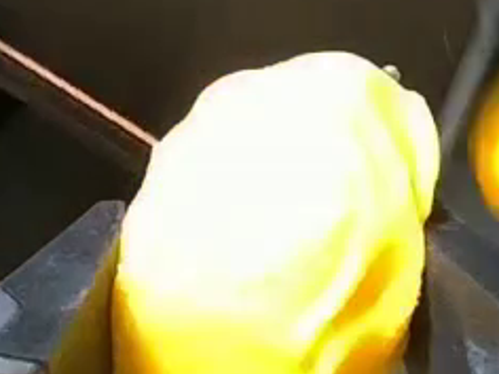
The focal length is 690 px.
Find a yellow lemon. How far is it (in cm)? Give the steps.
Pixel: (273, 258)
Opposite edges: (118, 248), (419, 294)
Size in pixels = √((419 - 118)² + (294 - 248)²) = 304 px
Actual size ≈ 3.9 cm
Distance = focal length · actual size / size in pixels = 690 · 3.9 / 304 = 8.9 cm
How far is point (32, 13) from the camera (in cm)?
35.9
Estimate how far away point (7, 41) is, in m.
0.38
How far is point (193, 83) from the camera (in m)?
0.33
